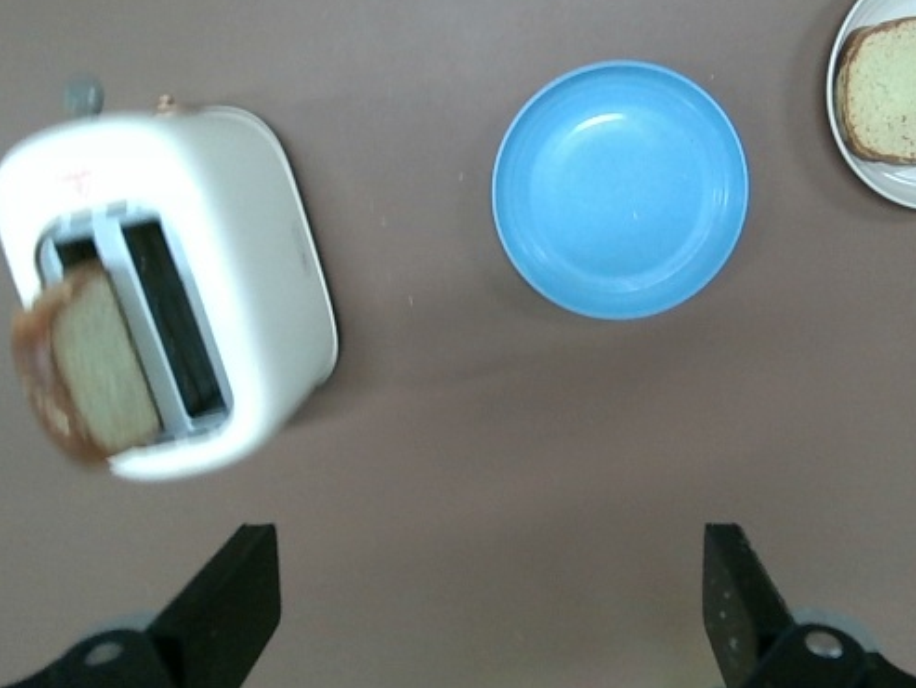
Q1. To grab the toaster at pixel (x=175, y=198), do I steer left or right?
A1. left

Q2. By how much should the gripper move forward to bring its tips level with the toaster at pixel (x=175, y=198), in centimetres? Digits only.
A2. 26.1

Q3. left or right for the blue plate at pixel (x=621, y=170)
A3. right

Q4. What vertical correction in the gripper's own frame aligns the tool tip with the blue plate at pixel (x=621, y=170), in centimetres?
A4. up: 10.2

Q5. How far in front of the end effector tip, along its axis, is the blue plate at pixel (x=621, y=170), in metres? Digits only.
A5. 0.417

